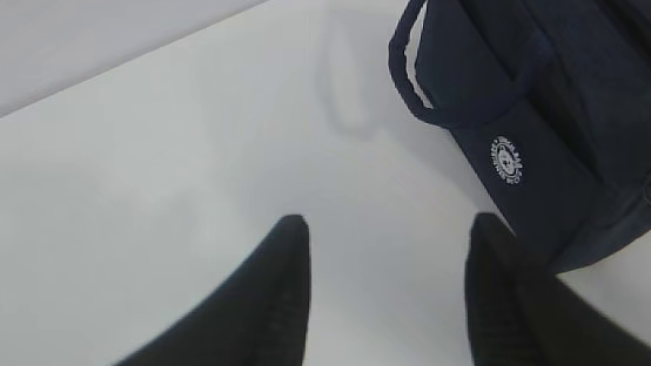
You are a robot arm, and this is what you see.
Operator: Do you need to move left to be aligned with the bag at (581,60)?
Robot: No
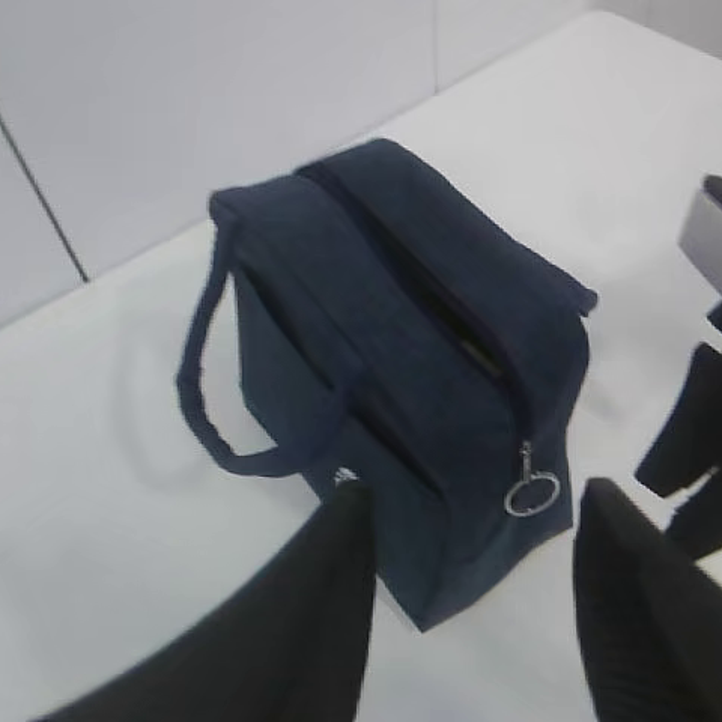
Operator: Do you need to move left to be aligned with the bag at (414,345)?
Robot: Yes
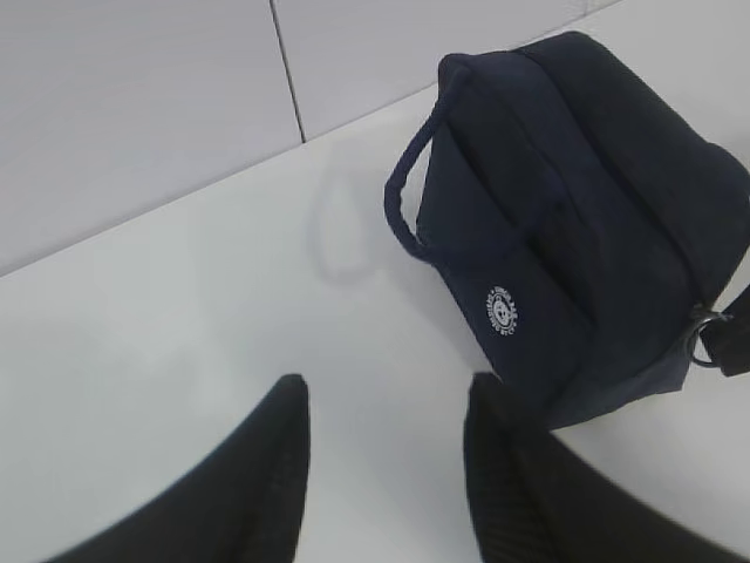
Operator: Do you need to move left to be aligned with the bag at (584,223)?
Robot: No
